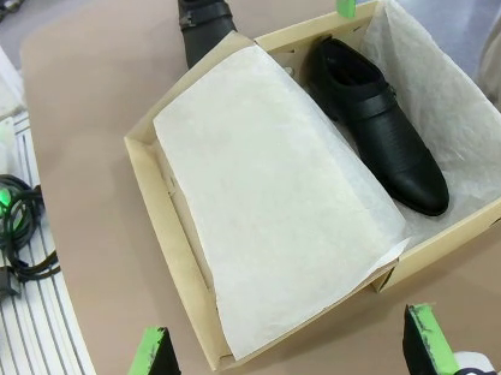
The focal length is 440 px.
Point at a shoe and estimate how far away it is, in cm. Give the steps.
Pixel: (351, 89)
Endpoints: (317, 46), (444, 210)
Size in pixels = √((444 − 317)² + (210 − 46)²) = 207 px
True size ≈ 24.7 cm
Depth = focal length × true size / size in pixels = 440 × 24.7 / 207 = 52.5 cm
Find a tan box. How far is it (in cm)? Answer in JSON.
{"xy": [288, 45], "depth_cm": 50.3}
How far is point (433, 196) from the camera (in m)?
0.479
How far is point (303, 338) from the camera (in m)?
0.458
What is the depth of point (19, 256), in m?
0.624
